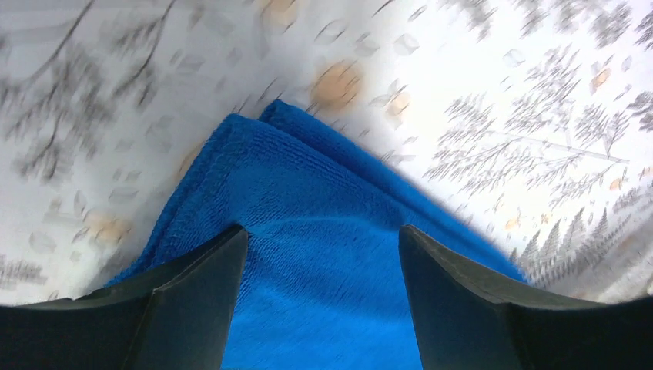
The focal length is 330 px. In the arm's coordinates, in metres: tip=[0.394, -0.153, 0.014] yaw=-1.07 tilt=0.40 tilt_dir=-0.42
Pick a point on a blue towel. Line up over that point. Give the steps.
Blue towel: pixel (282, 179)
Where the gripper would land: (318, 224)
Offset right in the picture ≈ -0.015 m
Offset up in the picture ≈ 0.027 m
Picture right, in the arm's axes = (cos(yaw), sin(yaw)) = (cos(-1.07), sin(-1.07)) = (0.480, -0.877)
Picture up, in the arm's axes = (-sin(yaw), cos(yaw)) = (0.877, 0.480)
Move = offset right × picture right + offset up × picture up = -0.015 × (0.480, -0.877) + 0.027 × (0.877, 0.480) = (0.016, 0.026) m
Target = tip + move = (0.394, -0.153) + (0.016, 0.026) = (0.410, -0.127) m
Length of the move = √(0.016² + 0.026²) = 0.031 m
Lined up to begin with (within 0.02 m)? 0.031 ≥ 0.02, so no
